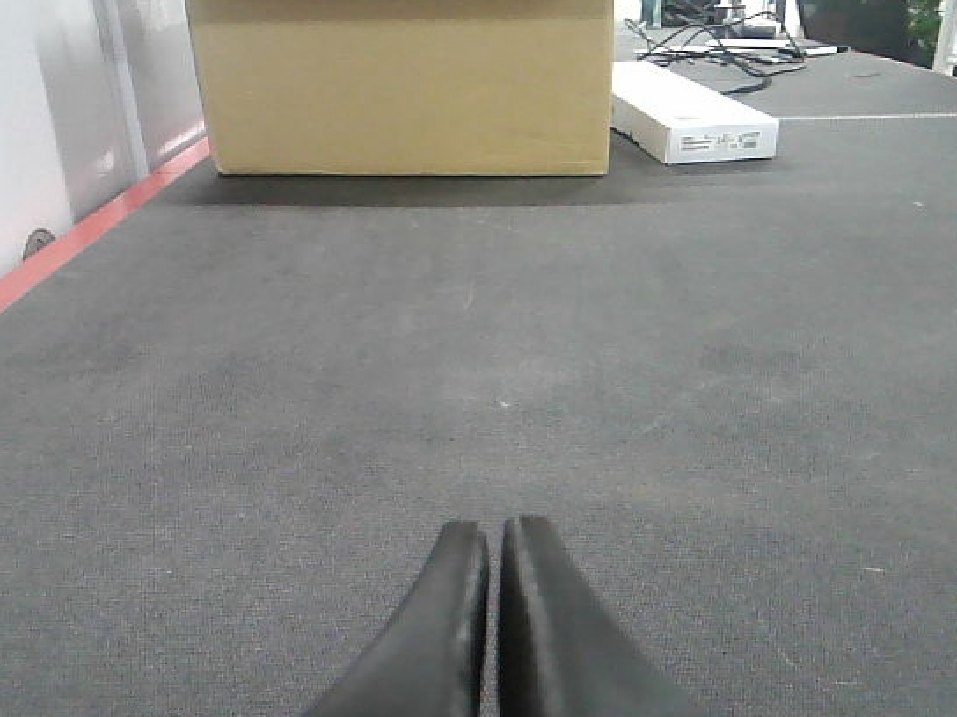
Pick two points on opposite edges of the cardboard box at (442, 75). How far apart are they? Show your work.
Physical size: about 43.4 cm
Edge pixels: (199, 75), (609, 75)
Size in pixels = 609 - 199 = 410 px
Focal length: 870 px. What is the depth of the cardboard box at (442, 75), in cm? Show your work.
Distance from the camera = focal length * physical size / size in pixels = 870 * 43.4 / 410 = 92.1 cm
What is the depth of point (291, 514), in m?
0.403
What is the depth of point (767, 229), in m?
0.790
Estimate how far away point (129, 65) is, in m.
1.026
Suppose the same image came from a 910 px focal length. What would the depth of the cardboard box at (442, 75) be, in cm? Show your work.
Distance from the camera = focal length * physical size / size in pixels = 910 * 43.4 / 410 = 96.3 cm
